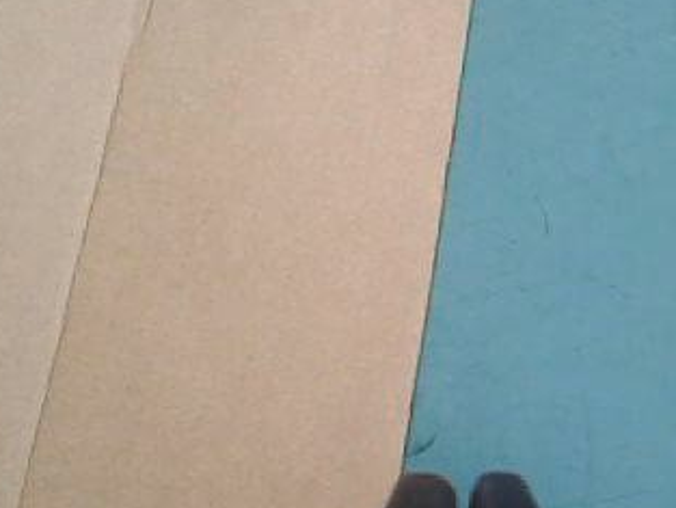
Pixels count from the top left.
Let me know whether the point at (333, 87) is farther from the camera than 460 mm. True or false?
false
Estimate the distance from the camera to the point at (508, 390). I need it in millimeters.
About 290 mm from the camera.
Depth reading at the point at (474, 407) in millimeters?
About 290 mm from the camera.
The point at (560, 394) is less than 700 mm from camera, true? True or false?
true
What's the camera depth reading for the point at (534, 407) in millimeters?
Looks like 288 mm.
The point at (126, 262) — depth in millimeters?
Maybe 308 mm.
